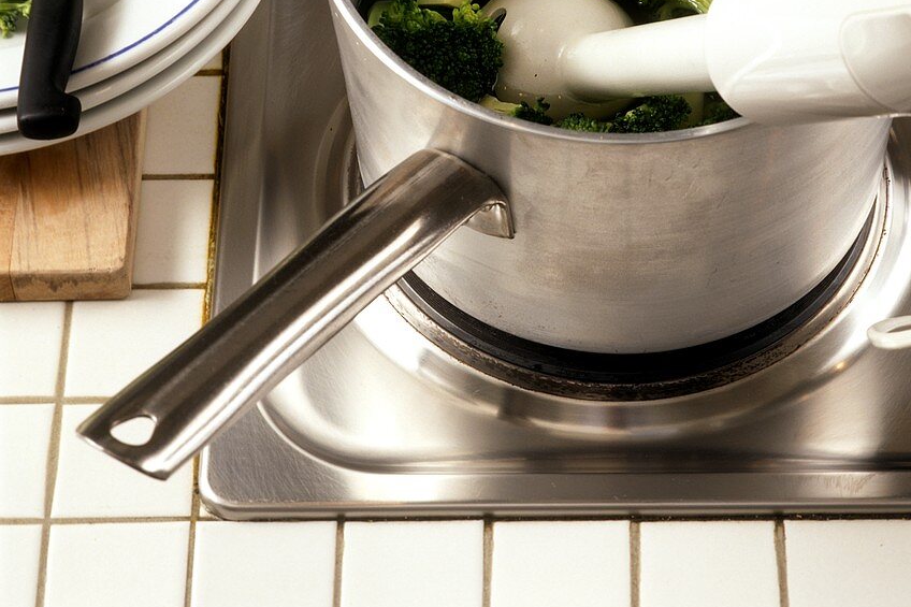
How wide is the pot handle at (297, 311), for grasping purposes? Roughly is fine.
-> 27 mm
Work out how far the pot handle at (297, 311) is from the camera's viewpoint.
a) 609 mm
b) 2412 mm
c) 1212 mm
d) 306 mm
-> a) 609 mm
